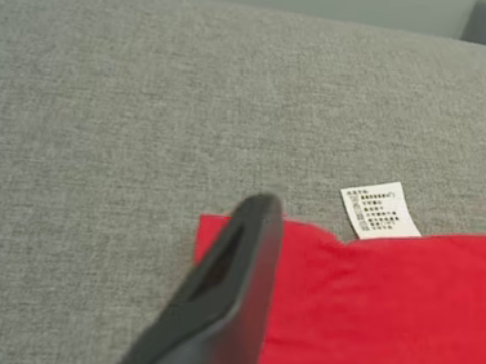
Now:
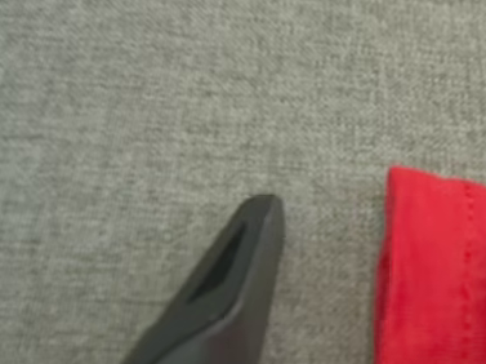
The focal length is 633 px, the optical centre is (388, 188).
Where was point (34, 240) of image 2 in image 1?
[28, 249]
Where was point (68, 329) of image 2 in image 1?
[45, 286]
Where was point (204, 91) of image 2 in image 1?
[117, 186]
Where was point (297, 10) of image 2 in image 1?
[167, 151]
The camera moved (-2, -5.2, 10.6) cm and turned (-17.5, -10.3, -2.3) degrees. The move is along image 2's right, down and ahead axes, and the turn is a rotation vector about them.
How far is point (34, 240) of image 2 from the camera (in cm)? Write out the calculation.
In image 1: (28, 249)
Lens distortion: small
Without the rotation = (28, 249) rotated by (17.5, 10.3, 2.3) degrees = (163, 44)
Parallax in y = 44 - 240 = -196 px
Pixels from centre = 44 - 188 = -144 px
Depth = (focal length · move down - pixels from centre · move ahead) / parallax = (633 · (-5.2) - (-144) · 10.6) / (-196) = (-3291.6 - (-1526.4)) / (-196) = -1765.2 / (-196) = 9.0 cm
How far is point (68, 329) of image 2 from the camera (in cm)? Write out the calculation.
In image 1: (45, 286)
Lens distortion: small
Without the rotation = (45, 286) rotated by (17.5, 10.3, 2.3) degrees = (181, 80)
Parallax in y = 80 - 329 = -249 px
Pixels from centre = 80 - 188 = -108 px
Depth = (focal length · move down - pixels from centre · move ahead) / parallax = (633 · (-5.2) - (-108) · 10.6) / (-249) = (-3291.6 - (-1144.8)) / (-249) = -2146.8 / (-249) = 8.6 cm
